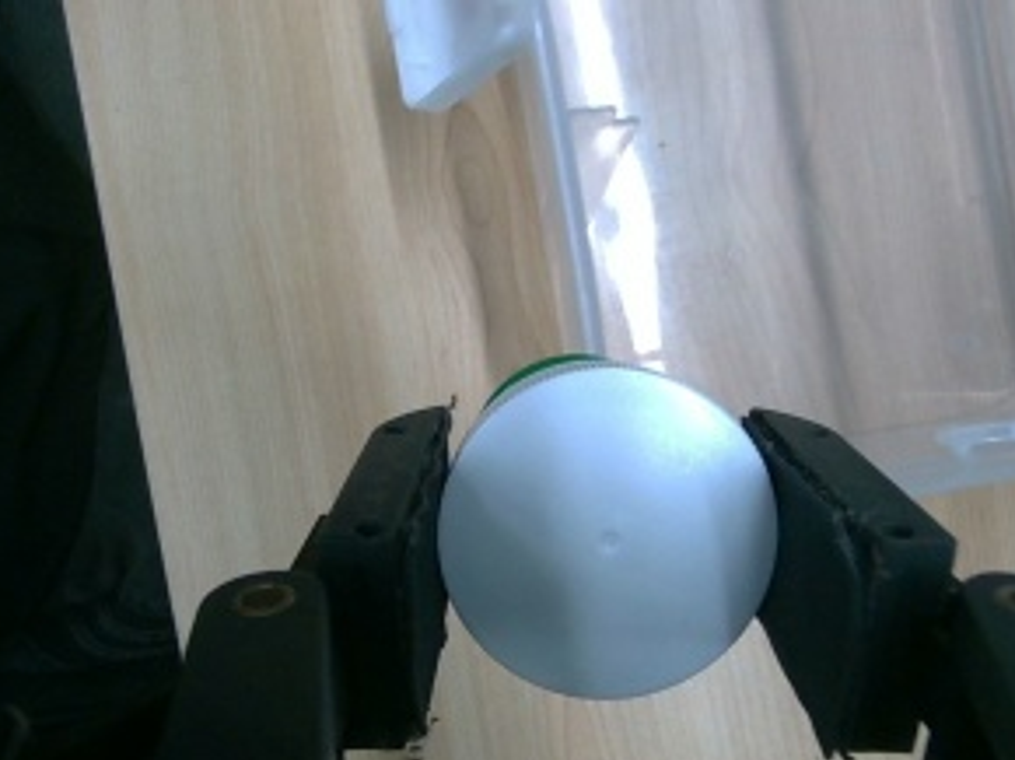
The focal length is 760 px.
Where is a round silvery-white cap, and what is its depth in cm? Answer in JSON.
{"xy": [607, 516], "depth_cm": 8.7}
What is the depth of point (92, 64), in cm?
27.0
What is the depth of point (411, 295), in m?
0.27
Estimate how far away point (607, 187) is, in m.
0.28
